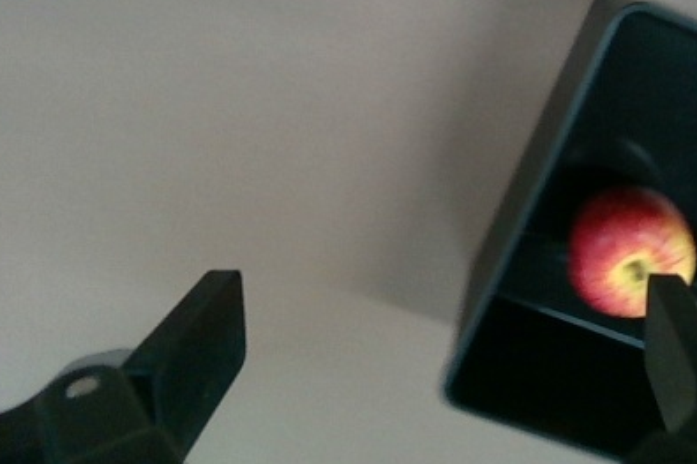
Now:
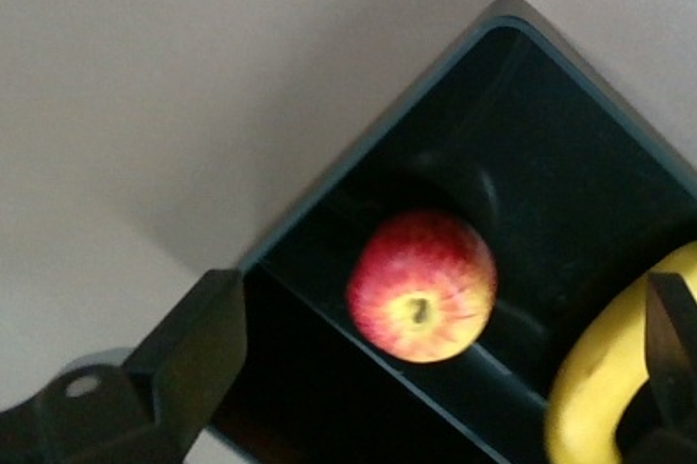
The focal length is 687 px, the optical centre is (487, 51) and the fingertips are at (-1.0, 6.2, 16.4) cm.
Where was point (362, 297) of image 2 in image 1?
[585, 277]
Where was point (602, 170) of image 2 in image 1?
out of view
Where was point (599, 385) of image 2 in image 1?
out of view
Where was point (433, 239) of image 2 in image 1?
[625, 208]
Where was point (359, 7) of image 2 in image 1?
[486, 45]
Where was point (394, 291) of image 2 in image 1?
[610, 262]
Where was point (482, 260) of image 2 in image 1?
[671, 210]
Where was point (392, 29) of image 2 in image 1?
[520, 52]
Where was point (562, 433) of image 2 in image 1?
out of view
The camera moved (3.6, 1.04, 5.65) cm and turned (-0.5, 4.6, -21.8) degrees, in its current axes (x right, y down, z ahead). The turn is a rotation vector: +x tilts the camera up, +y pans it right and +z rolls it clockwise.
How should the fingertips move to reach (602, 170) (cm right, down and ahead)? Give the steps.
Same point in image 1: out of view, so can't triangulate
Depth by eye ≈ 37.7 cm
Right of the camera = (x - centre x) * depth / focal length = (602 - 487) * 37.7 / 687 = 6.3 cm
Down from the camera = (y - centre y) * depth / focal length = (170 - 51) * 37.7 / 687 = 6.5 cm
From the fingertips = (right, down, depth) - fingertips = (6.3, 6.5, 37.7) - (-1.0, 6.2, 16.4) = (7.3, 0.3, 21.3) cm
Between the fingers? no
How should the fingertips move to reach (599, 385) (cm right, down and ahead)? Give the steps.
Same point in image 1: out of view, so can't triangulate
Depth by eye ≈ 36.8 cm
Right of the camera ≈ 6.0 cm
Down from the camera ≈ 18.1 cm
From the fingertips = (right, down, depth) - fingertips = (6.0, 18.1, 36.8) - (-1.0, 6.2, 16.4) = (7.0, 11.9, 20.4) cm
Between the fingers? no
